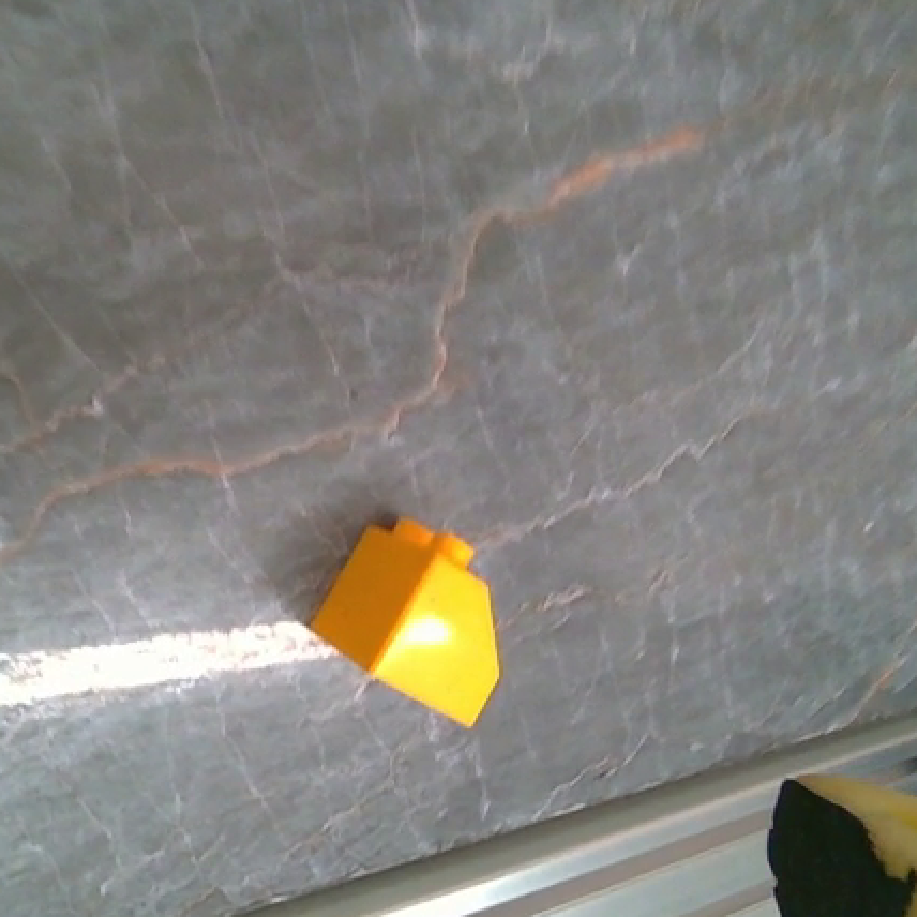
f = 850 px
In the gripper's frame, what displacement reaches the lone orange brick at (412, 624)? Right: 1.2 centimeters, down: 2.5 centimeters, forward: 7.7 centimeters.
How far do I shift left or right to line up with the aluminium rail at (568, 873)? Right: 6.4 centimeters.
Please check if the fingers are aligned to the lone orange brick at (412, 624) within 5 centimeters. Yes.
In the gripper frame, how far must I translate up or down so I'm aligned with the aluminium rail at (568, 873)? Down: 13.4 centimeters.
